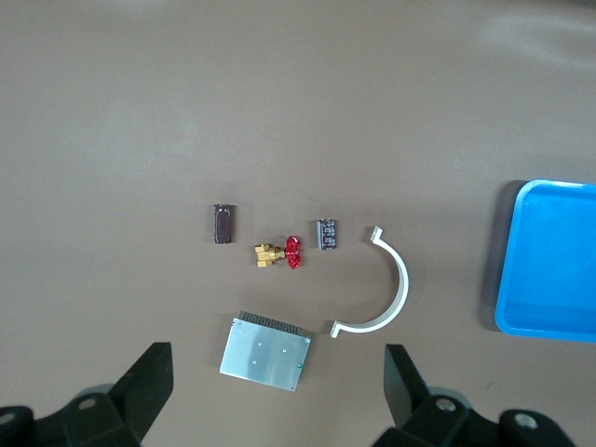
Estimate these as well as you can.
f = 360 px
Prompt: In this photo, is the grey metal box at <265, 348> on the right or the left side of the gripper?
Response: left

Prompt: Is the Euclidean distance from the gripper fingertips to the red valve at <292, 244> greater than 220 mm? Write 1 for yes and 0 for no.
Response: 1

Prompt: The red valve at <292, 244> doesn't move. Which direction in the frame, up or down, does the grey metal box at <265, 348> have to travel to reach it?
Response: up

